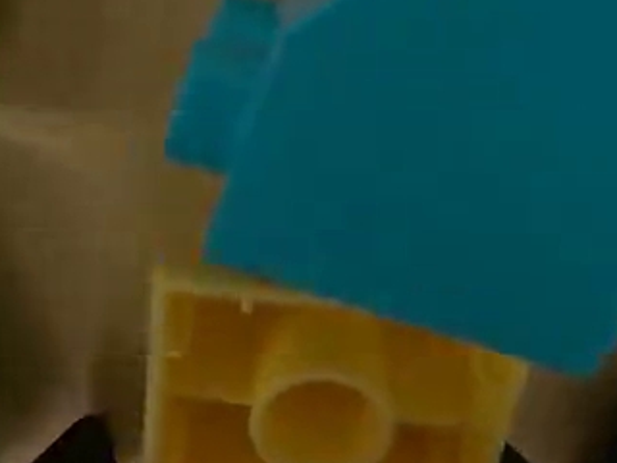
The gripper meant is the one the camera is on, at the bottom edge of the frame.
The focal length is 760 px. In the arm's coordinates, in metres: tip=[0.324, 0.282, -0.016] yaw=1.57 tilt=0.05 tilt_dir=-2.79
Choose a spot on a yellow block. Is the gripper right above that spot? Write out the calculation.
Yellow block: at (311, 450)
Where the gripper would land: (273, 452)
Error right in the image ≈ 0.004 m
Error up in the image ≈ 0.021 m
Image right, in the arm's axes = (cos(yaw), sin(yaw)) = (cos(1.57), sin(1.57)) = (0.001, 1.000)
Image up, in the arm's axes = (-sin(yaw), cos(yaw)) = (-1.000, 0.001)
Move = error right · image right + error up · image up = 0.004 · (0.001, 1.000) + 0.021 · (-1.000, 0.001) = (-0.021, 0.004) m
New position = tip + move = (0.324, 0.282) + (-0.021, 0.004) = (0.303, 0.286) m
Distance to move = √((-0.021)² + 0.004²) = 0.021 m
Lined up (within 0.02 m)? 0.021 ≥ 0.02, so no
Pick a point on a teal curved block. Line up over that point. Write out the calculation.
Teal curved block: at (523, 114)
Where the gripper would land: (273, 452)
Error right in the image ≈ 0.016 m
Error up in the image ≈ 0.054 m
Image right, in the arm's axes = (cos(yaw), sin(yaw)) = (cos(1.57), sin(1.57)) = (0.001, 1.000)
Image up, in the arm's axes = (-sin(yaw), cos(yaw)) = (-1.000, 0.001)
Move = error right · image right + error up · image up = 0.016 · (0.001, 1.000) + 0.054 · (-1.000, 0.001) = (-0.054, 0.016) m
New position = tip + move = (0.324, 0.282) + (-0.054, 0.016) = (0.270, 0.298) m
Distance to move = √((-0.054)² + 0.016²) = 0.056 m
Lined up to begin with (within 0.02 m)? 0.056 ≥ 0.02, so no
